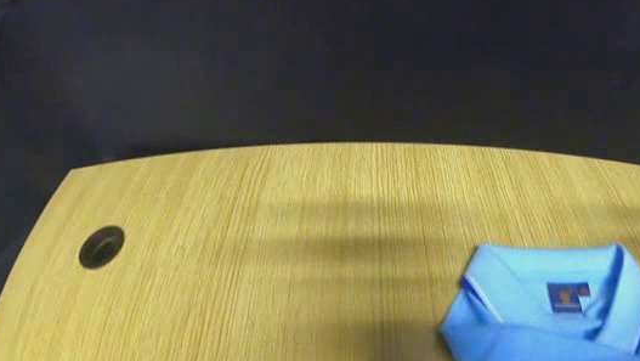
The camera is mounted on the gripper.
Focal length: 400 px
**So how much further back is point <533, 192> than point <278, 320>, then?**
By about 84 mm.

**So how much further back is point <114, 80> than point <456, 253>, then?**
By about 72 mm.

**So how much further back is point <364, 78> than the table located at <182, 347>, then?**
By about 102 mm.

**So how much further back is point <220, 314> than point <559, 360>, then?**
By about 100 mm.

**How far does the table located at <182, 347> sit from point <278, 320>?**
About 92 mm, straight-line.

**How far would I have to move to get from point <364, 78> to point <456, 253> in a straight line?**
I'd say 223 mm.

